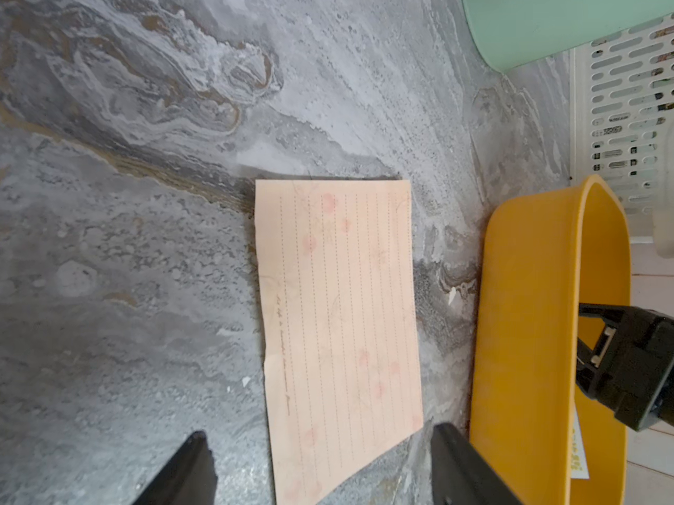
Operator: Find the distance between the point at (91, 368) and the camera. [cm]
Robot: I'd estimate 10.3 cm.
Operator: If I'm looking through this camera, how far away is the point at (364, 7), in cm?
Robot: Its depth is about 18.3 cm.
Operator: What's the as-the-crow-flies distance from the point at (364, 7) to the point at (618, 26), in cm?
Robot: Approximately 17.0 cm.
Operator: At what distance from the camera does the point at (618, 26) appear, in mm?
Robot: About 227 mm from the camera.
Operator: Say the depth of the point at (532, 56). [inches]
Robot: 10.4 in from the camera.
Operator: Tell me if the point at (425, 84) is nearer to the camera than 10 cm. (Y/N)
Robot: N
